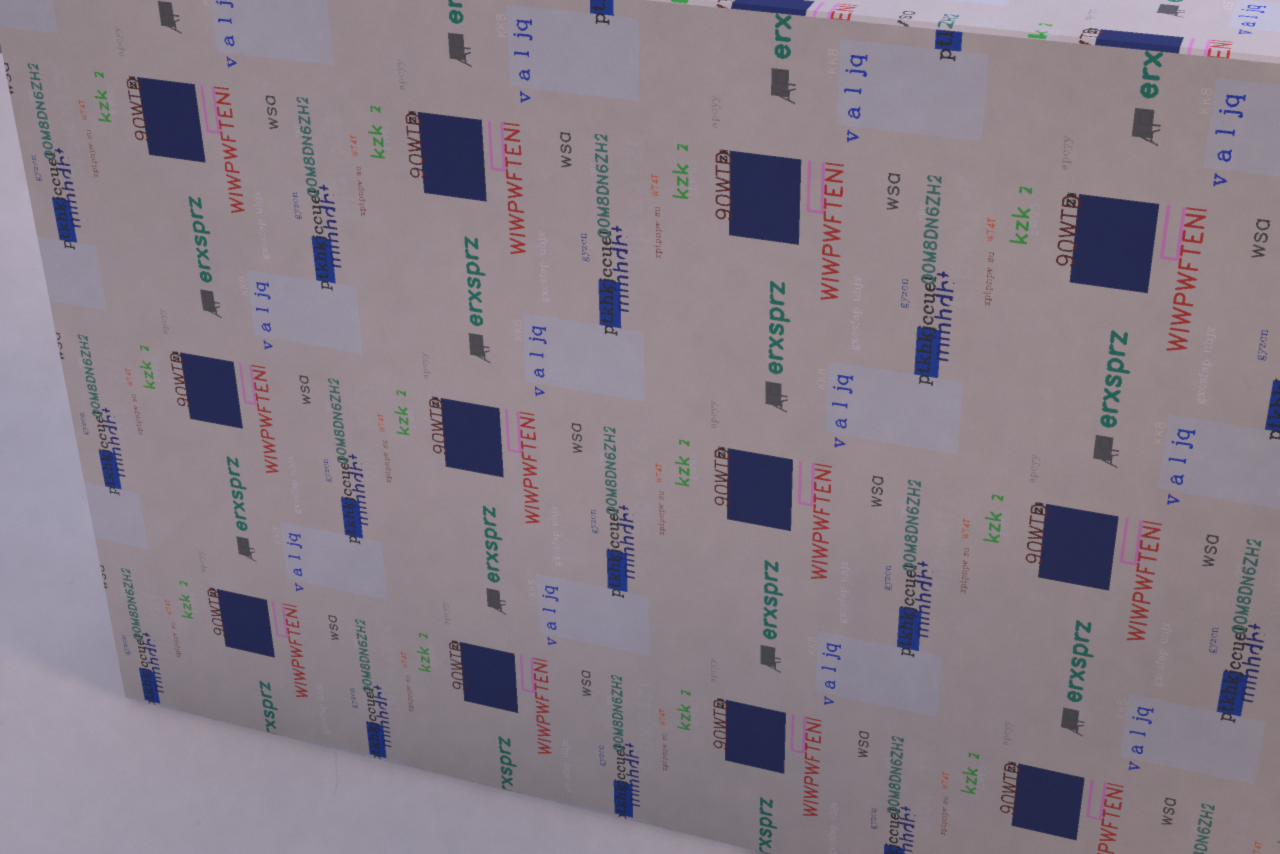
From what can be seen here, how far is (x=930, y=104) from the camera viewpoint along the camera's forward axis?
12.33 inches

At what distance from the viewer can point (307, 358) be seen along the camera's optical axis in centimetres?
38.6

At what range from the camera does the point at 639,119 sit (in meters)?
0.333

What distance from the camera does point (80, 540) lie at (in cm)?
51.7

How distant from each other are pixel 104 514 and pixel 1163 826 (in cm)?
23.5

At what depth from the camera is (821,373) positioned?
345mm

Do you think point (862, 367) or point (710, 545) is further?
point (710, 545)

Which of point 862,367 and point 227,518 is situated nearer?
point 862,367

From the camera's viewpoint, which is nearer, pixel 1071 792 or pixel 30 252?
pixel 1071 792

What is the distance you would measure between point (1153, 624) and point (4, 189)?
20.57 inches

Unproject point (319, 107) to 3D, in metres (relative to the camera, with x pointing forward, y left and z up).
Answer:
(0.356, 0.059, 0.059)

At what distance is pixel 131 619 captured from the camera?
0.442 meters

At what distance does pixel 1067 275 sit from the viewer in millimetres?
319

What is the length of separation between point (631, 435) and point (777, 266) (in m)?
0.049

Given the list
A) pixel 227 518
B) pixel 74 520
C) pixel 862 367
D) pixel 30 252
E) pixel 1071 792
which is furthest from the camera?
pixel 30 252

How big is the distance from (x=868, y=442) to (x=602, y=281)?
5.7 cm

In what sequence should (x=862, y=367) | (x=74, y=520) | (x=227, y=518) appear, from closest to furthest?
(x=862, y=367) < (x=227, y=518) < (x=74, y=520)

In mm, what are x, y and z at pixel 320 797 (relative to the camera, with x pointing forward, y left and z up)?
(426, 71, -82)

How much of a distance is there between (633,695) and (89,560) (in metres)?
0.183

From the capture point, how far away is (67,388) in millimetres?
414

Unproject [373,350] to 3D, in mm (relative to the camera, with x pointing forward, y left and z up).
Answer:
(379, 53, 15)

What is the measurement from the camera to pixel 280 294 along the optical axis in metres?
0.380

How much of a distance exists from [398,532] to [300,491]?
2.3 cm
